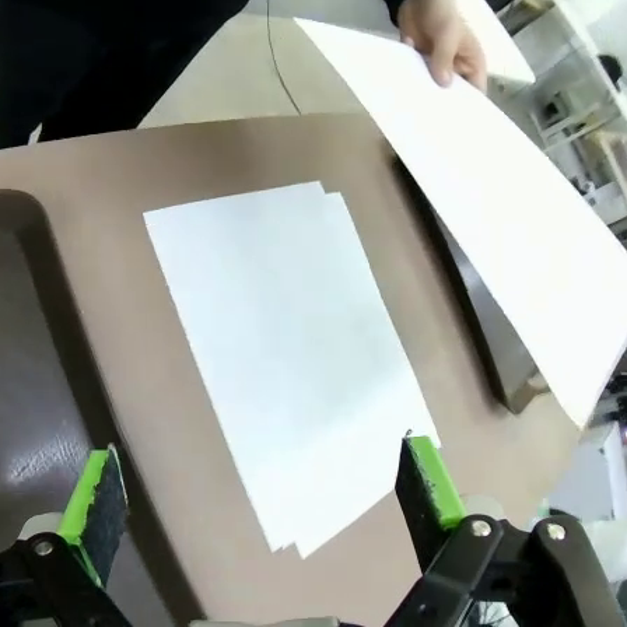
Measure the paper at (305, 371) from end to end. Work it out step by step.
Physical size ≈ 32.2 cm
Endpoints: (237, 196), (361, 514)
Apparent size = √((361 - 237)² + (514 - 196)²) = 341 px
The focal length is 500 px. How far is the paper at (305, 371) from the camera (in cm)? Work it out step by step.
Depth = focal length · physical size / apparent size = 500 · 32.2 / 341 = 47.2 cm
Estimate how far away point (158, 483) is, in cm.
35.4
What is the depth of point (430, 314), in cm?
56.8
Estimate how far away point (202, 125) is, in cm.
46.7
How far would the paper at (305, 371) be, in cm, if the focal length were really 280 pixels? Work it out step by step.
Depth = focal length · physical size / apparent size = 280 · 32.2 / 341 = 26.4 cm
